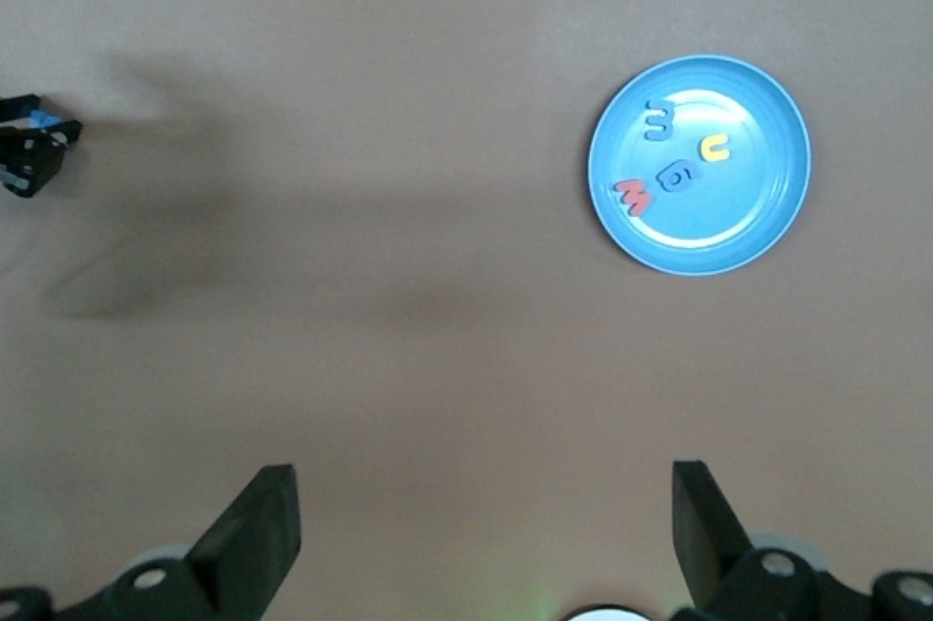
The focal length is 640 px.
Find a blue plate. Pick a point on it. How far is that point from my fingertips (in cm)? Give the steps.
Where the fingertips would meet: at (487, 472), depth ≈ 16.4 cm
Blue plate: at (698, 163), depth ≈ 58.6 cm
Ahead = object depth − fingertip depth = 58.6 − 16.4 = 42.2 cm
Right of the fingertips ≈ 16.7 cm
Down from the fingertips ≈ -13.1 cm
Total distance = √(ahead² + right² + down²) = √(42.2² + 16.7² + (-13.1)²) = 47.2 cm
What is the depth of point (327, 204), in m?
0.61
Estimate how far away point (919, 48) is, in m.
0.56
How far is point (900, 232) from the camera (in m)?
0.60
